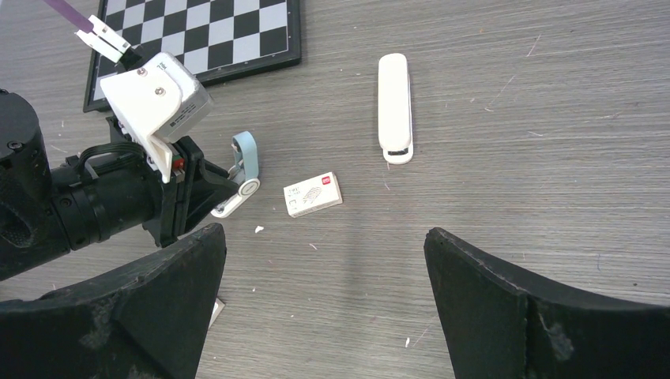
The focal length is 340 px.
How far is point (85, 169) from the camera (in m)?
0.23
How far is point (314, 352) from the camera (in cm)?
31.9
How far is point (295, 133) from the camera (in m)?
0.38
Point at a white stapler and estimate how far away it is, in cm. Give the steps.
Pixel: (395, 106)
Endpoints: (395, 53), (395, 164)
Span in the image = 164 - 53 = 111 px
Actual span: about 10.8 cm
Depth = focal length * actual span / span in the image = 340 * 10.8 / 111 = 33.1 cm
